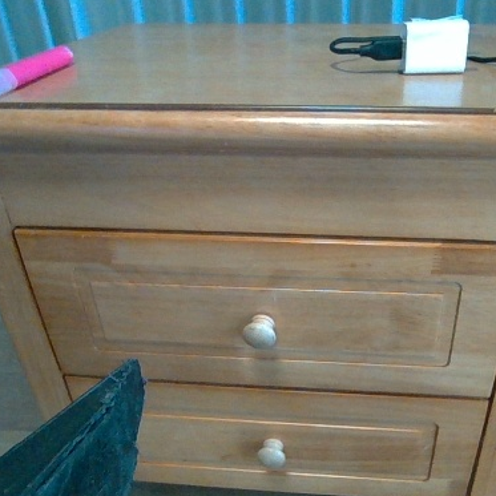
Should someone push the round knob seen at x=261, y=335 leftward, as the camera sees it, to bring it within the gripper's reach?
Answer: No
If the image were rotated by four quarter turns, would the drawer seen at x=370, y=315 sit on the left or right?
Answer: Right
